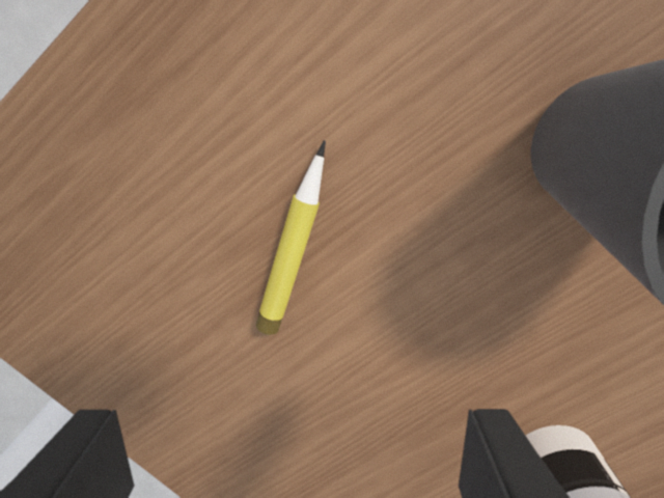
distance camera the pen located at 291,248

17.1 cm

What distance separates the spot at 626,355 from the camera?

20.0 cm

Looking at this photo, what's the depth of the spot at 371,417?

21.9 cm

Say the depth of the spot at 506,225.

17.7 cm

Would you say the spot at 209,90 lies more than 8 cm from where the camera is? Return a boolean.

true

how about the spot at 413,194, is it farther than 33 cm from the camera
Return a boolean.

false

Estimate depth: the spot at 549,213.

17.4 cm

